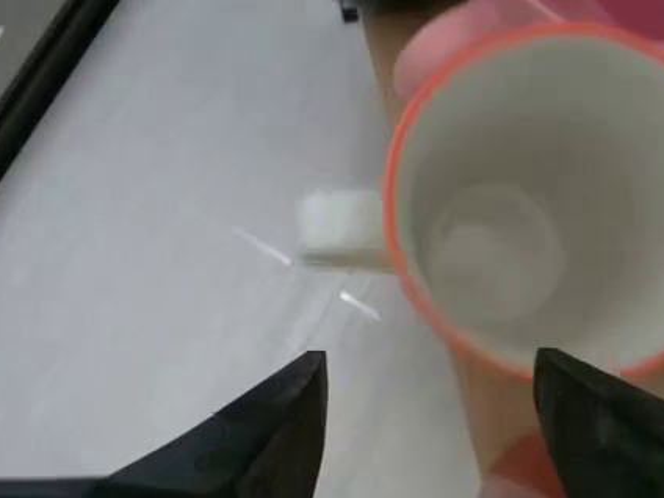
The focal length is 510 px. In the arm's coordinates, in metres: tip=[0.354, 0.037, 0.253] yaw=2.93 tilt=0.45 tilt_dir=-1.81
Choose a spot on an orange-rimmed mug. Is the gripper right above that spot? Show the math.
Orange-rimmed mug: at (550, 147)
Spot straight below the gripper: (397, 349)
Gap right in the picture ≈ 0.039 m
Gap up in the picture ≈ 0.064 m
Picture right, in the arm's axes = (cos(yaw), sin(yaw)) = (cos(2.93), sin(2.93)) = (-0.978, 0.210)
Picture up, in the arm's axes = (-sin(yaw), cos(yaw)) = (-0.210, -0.978)
Move = gap right · picture right + gap up · picture up = 0.039 · (-0.978, 0.210) + 0.064 · (-0.210, -0.978) = (-0.052, -0.054) m
New position = tip + move = (0.354, 0.037) + (-0.052, -0.054) = (0.302, -0.017) m
Length of the move = √((-0.052)² + (-0.054)²) = 0.075 m
Lined up (within 0.02 m)? 0.075 ≥ 0.02, so no
